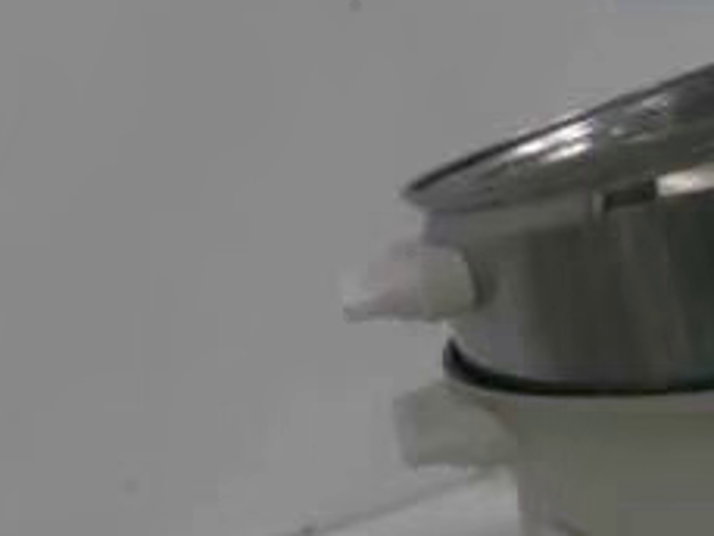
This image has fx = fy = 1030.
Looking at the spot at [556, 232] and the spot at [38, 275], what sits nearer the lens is the spot at [556, 232].
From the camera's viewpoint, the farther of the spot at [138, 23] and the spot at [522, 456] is the spot at [138, 23].
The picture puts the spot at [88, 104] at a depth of 651 mm.
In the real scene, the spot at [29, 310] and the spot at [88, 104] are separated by 138 mm, point to point.
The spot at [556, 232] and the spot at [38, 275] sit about 415 mm from each other.
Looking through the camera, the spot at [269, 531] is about 694 mm away.
